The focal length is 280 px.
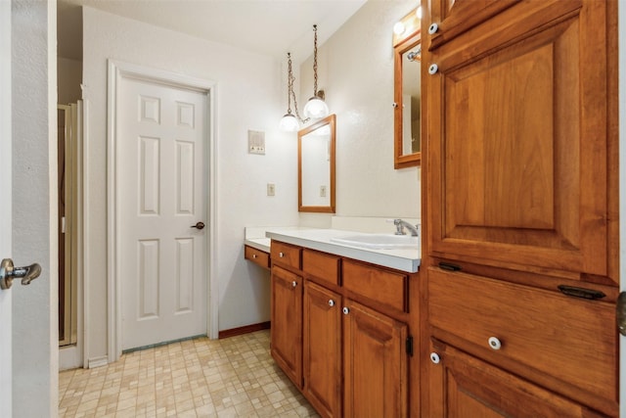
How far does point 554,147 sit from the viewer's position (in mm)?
578

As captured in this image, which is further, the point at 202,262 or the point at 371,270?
the point at 202,262

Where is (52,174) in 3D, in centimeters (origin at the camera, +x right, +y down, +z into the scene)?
(-80, -11, 87)

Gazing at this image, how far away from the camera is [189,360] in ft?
6.42

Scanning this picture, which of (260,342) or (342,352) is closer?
(342,352)

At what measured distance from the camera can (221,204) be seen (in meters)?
2.32

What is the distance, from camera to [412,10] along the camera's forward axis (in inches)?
59.1

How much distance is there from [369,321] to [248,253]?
1.48m

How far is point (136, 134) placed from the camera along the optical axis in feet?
6.89

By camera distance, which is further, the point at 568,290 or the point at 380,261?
the point at 380,261

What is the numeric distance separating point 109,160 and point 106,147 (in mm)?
90

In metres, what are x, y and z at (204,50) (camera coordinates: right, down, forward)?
(-0.87, -1.27, 2.27)

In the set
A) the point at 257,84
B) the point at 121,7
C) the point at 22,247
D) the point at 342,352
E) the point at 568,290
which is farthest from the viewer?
the point at 257,84

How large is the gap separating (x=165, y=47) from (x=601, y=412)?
2801mm

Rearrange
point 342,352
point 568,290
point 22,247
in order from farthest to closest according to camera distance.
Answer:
point 342,352 > point 22,247 > point 568,290

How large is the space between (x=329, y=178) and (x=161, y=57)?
5.10ft

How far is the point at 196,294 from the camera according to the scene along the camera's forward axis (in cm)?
230

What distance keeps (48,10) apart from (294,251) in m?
1.26

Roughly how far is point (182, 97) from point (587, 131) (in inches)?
95.8

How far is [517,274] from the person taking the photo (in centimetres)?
64

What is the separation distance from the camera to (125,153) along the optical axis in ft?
6.78

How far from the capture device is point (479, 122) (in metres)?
0.71

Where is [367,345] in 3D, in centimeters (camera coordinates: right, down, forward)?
(20, 50, 104)
